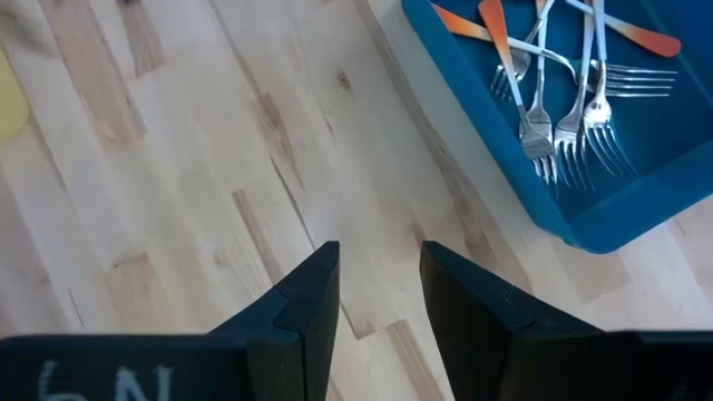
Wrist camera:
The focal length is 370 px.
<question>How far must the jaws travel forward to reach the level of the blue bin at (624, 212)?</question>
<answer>14.0 centimetres</answer>
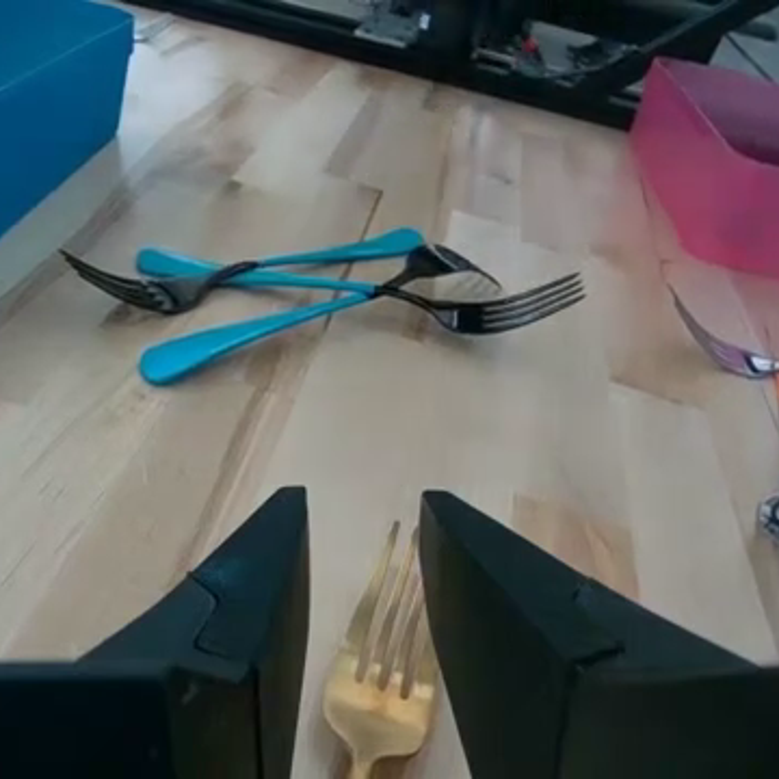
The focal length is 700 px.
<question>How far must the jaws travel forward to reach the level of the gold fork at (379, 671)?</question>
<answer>5.8 centimetres</answer>
